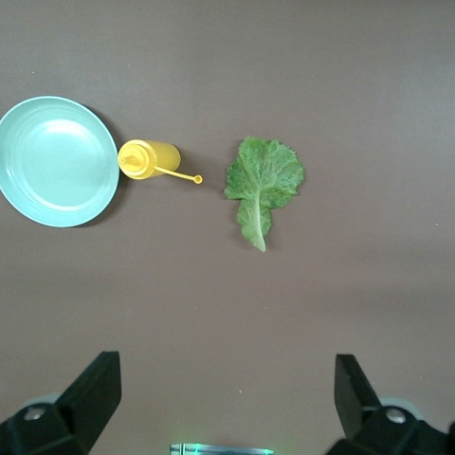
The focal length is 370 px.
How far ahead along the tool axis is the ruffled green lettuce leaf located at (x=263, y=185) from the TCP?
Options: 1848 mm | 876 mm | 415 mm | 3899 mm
415 mm
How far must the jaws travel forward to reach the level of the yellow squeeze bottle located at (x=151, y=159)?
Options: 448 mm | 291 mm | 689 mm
291 mm
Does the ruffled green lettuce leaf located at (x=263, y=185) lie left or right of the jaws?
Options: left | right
right
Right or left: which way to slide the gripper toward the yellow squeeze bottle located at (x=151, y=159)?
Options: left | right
left
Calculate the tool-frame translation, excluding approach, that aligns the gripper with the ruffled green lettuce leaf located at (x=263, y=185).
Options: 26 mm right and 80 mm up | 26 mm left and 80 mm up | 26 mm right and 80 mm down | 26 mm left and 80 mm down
26 mm right and 80 mm up
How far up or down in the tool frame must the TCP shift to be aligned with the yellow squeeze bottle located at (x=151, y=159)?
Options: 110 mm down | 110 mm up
110 mm up
